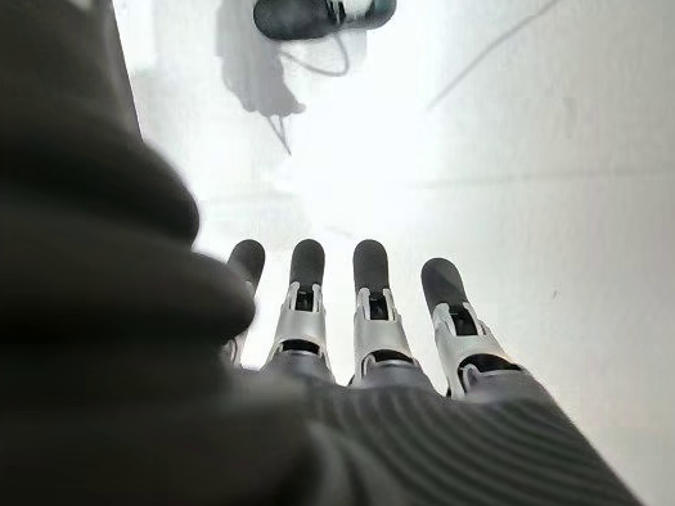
The floor located at column 592, row 190 — depth, in cm? No need to be exact.
Answer: 56 centimeters, roughly.
Are the camera and the surface at column 628, row 303 separated by more than 40 centimeters?
Answer: yes
Out of the surface at column 593, row 91 and the surface at column 540, row 287, which one is the farther away?
Answer: The surface at column 540, row 287.
Say how far the surface at column 541, row 186 is from the floor located at column 592, row 190. Answer in cm. No need to be exact.
Answer: Just about 6 centimeters.
How far is the surface at column 541, row 186 from where the picture was taken, in cm? No need to be exact.
Answer: Its depth is about 56 centimeters.
What depth would a depth sensor at the camera report for the surface at column 257, row 220, in cm? No need to be exact.
Answer: It's 60 centimeters away.
Give me the direct distance from the surface at column 593, row 91 to the surface at column 612, row 180. Answer in cm. No need to be exact.
Answer: 12 centimeters
